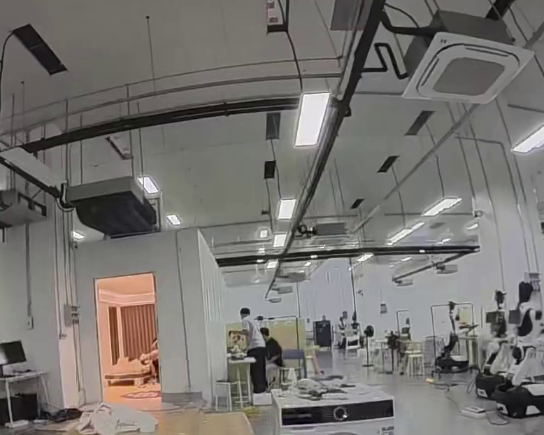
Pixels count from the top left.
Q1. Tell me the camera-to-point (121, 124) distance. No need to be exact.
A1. Somewhere near 4.6m.

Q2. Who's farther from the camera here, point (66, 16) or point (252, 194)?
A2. It would be point (252, 194).

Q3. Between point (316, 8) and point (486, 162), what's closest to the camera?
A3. Point (316, 8) is closer to the camera.

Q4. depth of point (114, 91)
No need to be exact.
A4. Approximately 6.2m.

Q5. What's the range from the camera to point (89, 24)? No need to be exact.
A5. It's about 4.7m away.

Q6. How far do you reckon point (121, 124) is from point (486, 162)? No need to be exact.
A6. They're about 6.4m apart.

